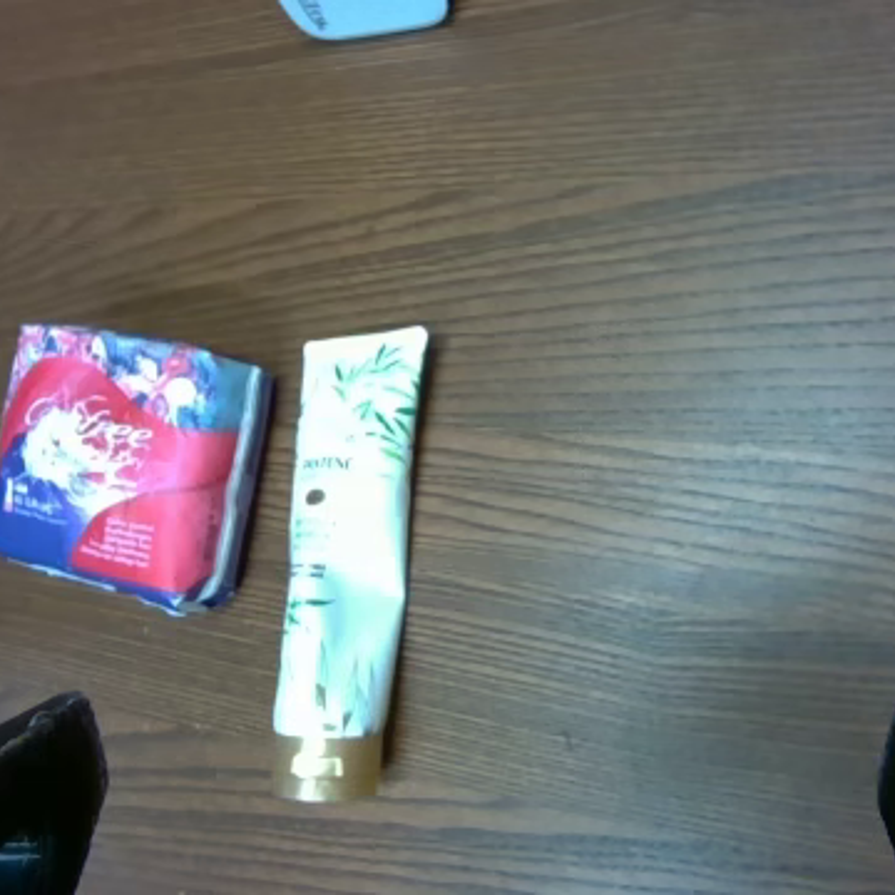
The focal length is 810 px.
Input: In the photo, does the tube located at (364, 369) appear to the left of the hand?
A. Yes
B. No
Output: A
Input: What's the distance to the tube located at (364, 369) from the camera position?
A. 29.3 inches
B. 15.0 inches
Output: B
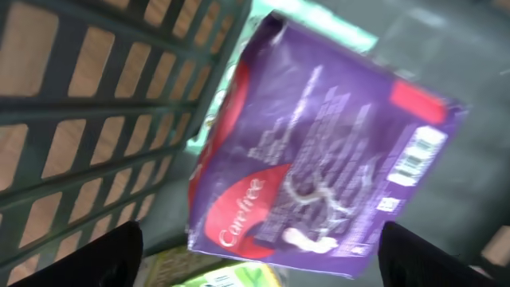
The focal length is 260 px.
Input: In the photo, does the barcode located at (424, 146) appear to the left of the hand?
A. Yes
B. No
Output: B
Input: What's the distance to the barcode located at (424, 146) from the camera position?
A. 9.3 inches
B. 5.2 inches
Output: B
